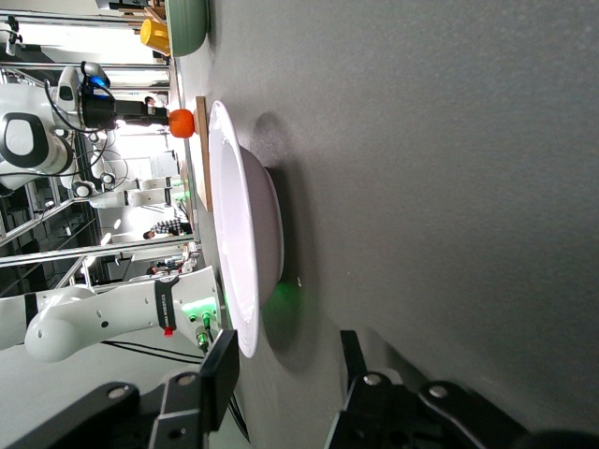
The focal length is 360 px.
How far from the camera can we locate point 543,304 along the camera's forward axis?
8.2 centimetres

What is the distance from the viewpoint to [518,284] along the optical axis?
0.088 metres

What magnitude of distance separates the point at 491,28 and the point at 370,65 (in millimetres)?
57

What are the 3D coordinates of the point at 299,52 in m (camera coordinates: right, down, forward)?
(-0.001, -0.098, 0.205)

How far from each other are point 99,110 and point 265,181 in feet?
1.763

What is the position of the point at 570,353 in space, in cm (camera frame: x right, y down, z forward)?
(5.8, 2.7, 7.7)

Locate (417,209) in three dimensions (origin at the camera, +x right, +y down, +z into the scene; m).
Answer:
(0.039, -0.006, 0.122)

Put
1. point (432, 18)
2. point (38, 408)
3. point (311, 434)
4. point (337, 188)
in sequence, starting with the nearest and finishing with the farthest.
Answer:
point (432, 18)
point (337, 188)
point (311, 434)
point (38, 408)

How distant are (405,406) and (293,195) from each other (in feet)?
0.520

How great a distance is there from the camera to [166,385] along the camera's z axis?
114 mm

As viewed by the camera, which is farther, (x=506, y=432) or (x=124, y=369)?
(x=124, y=369)

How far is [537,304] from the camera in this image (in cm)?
8.3

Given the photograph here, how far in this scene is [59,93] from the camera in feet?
1.995

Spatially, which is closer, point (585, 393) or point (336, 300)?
point (585, 393)

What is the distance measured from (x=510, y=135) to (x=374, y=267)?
80 mm

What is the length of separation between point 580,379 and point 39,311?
863 millimetres

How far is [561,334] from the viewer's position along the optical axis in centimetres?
7.9

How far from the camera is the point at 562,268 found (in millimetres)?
77

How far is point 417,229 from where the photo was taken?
4.83 inches

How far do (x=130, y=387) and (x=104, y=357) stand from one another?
3.284ft

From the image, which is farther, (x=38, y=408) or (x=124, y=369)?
(x=124, y=369)

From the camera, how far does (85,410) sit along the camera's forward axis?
100mm

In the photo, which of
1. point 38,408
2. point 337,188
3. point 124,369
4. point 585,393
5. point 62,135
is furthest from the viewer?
point 124,369
